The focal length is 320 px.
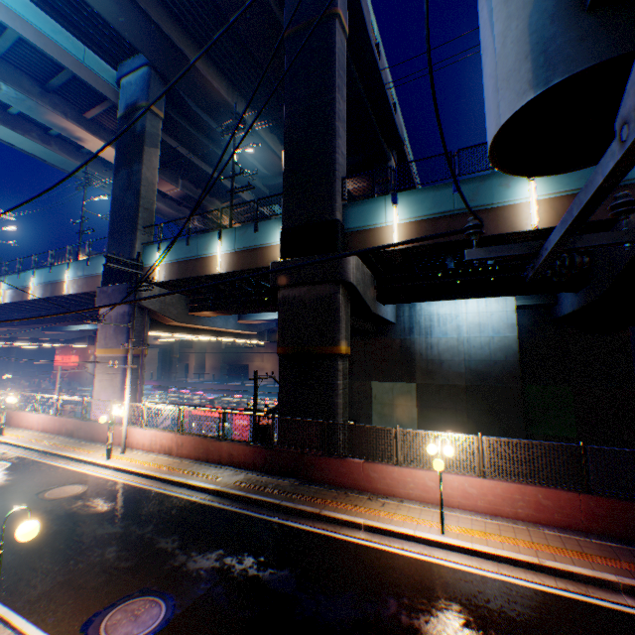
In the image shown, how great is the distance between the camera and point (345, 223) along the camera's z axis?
15.0 m

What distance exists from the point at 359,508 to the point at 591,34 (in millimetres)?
10981

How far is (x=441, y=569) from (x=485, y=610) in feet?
4.16

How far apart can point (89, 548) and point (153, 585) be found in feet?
8.64

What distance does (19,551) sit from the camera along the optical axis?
7.86 meters

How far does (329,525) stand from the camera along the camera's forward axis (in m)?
9.12

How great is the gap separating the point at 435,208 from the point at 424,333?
10.1m

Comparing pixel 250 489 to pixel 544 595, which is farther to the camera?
pixel 250 489

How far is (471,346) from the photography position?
65.8 ft

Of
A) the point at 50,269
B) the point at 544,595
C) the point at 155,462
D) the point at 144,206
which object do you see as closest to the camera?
the point at 544,595

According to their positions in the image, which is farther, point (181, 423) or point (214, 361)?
point (214, 361)

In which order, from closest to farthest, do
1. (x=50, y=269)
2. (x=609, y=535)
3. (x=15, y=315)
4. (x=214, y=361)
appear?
(x=609, y=535), (x=50, y=269), (x=15, y=315), (x=214, y=361)

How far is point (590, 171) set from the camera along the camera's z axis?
36.7 ft

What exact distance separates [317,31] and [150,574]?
22.6 meters

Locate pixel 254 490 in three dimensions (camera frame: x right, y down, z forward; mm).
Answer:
(-2184, 6003, 11008)

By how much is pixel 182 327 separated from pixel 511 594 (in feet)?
77.0

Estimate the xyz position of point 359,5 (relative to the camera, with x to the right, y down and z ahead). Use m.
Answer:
(2.36, -17.46, 17.77)

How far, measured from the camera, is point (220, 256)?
18.0m

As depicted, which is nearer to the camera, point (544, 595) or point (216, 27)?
point (544, 595)

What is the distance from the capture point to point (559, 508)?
8.66 m

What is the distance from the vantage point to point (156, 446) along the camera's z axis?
15.3 metres

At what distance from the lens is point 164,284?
69.2 ft

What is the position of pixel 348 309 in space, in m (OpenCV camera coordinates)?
(1.46, -0.40, 14.88)
